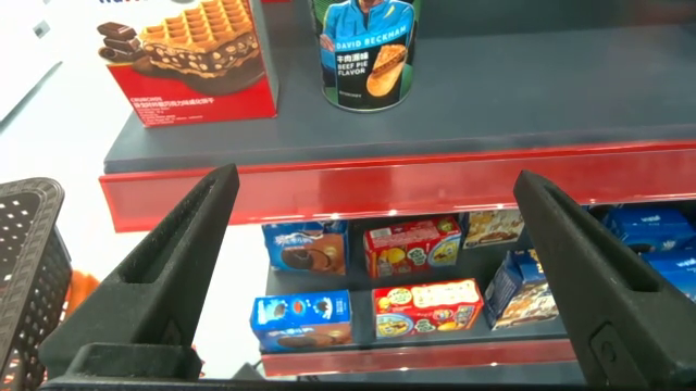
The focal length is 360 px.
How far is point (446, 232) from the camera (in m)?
0.54
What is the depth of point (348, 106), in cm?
24.4
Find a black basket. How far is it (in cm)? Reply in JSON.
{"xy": [35, 260], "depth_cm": 24.6}
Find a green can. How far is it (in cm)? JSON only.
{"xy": [365, 28], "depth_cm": 20.4}
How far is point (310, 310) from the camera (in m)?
0.47
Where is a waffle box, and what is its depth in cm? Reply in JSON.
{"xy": [182, 50], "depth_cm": 20.4}
